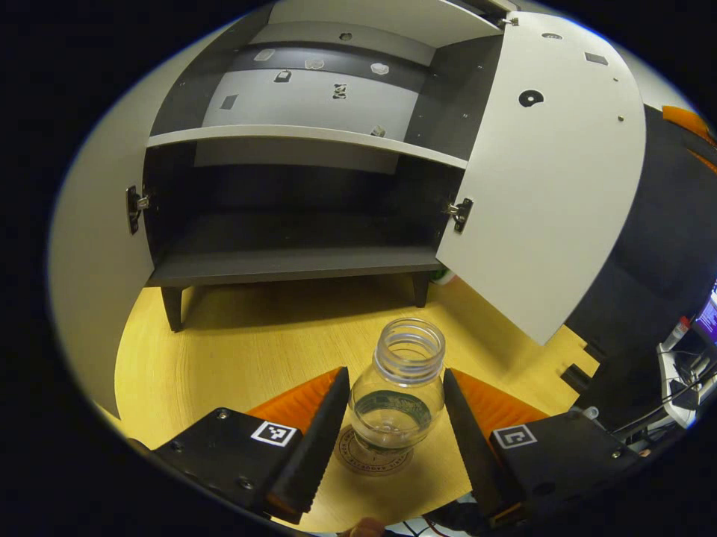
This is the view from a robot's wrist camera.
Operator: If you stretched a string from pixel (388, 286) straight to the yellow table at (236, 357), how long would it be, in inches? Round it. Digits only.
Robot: 13
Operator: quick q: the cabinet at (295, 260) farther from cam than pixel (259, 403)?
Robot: Yes.
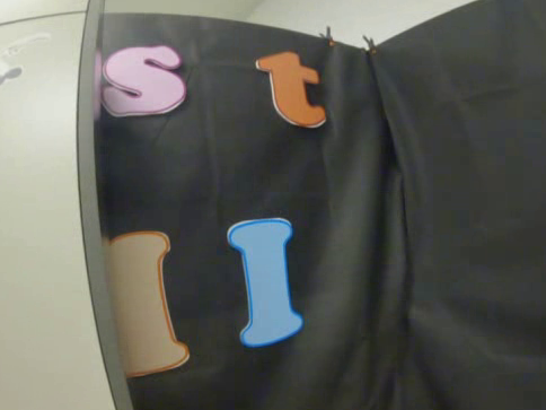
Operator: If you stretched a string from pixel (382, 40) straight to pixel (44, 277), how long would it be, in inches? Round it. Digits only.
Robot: 55
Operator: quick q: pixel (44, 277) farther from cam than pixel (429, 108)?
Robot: No.
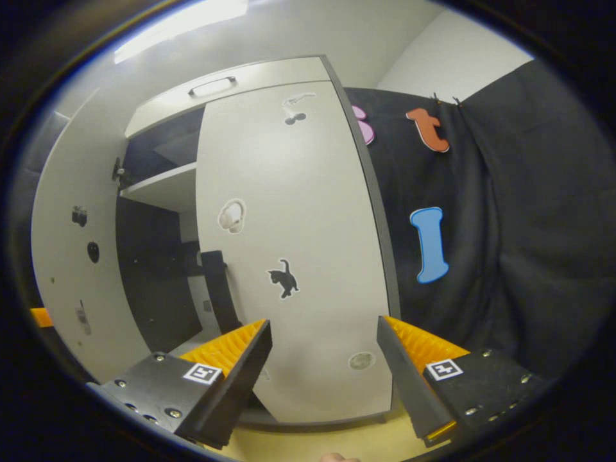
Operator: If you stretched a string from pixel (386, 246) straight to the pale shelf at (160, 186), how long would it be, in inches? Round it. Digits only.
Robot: 18
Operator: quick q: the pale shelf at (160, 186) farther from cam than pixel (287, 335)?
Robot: Yes.
